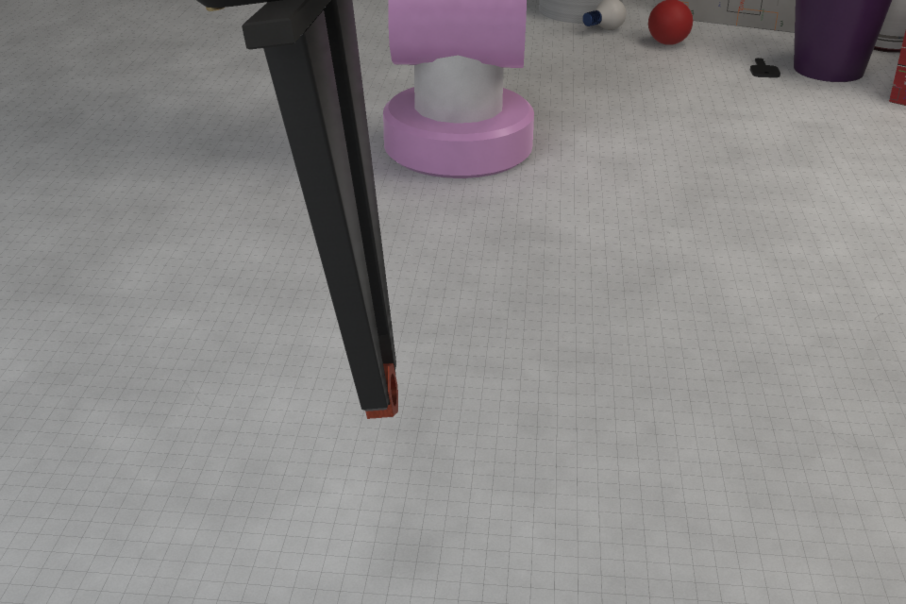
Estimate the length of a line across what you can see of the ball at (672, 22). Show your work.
Real size ≈ 4.1 cm
Opposite edges: (648, 22), (692, 22)
Size in pixels = 692 − 648 = 44 px
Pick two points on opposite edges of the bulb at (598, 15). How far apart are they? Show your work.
Real size ≈ 4.3 cm
Opposite edges: (583, 15), (625, 15)
Size in pixels = 625 − 583 = 42 px
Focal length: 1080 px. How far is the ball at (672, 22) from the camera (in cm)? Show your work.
Depth = focal length × real size / size in pixels = 1080 × 4.1 / 44 = 100.6 cm
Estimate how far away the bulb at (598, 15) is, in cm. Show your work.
Depth = focal length × real size / size in pixels = 1080 × 4.3 / 42 = 110.6 cm
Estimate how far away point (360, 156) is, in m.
0.320
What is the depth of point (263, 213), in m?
0.744
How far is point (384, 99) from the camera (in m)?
0.928
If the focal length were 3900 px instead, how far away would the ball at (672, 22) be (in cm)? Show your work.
Depth = focal length × real size / size in pixels = 3900 × 4.1 / 44 = 363.4 cm
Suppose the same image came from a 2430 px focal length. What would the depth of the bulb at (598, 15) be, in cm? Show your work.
Depth = focal length × real size / size in pixels = 2430 × 4.3 / 42 = 248.8 cm
